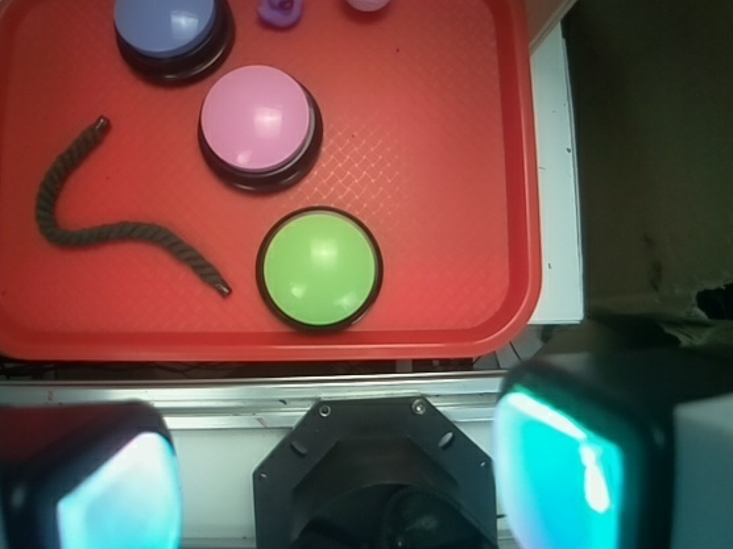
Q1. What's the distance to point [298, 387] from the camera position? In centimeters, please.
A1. 28.4cm

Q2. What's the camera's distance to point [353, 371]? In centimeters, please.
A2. 29.7cm

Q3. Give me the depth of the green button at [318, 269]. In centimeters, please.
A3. 26.9cm

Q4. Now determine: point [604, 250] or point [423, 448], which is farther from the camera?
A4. point [604, 250]

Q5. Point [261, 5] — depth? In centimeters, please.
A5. 30.2cm

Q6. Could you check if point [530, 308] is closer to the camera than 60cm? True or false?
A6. true

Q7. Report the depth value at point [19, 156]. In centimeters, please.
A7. 29.0cm

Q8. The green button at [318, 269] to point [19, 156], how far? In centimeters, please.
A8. 24.2cm

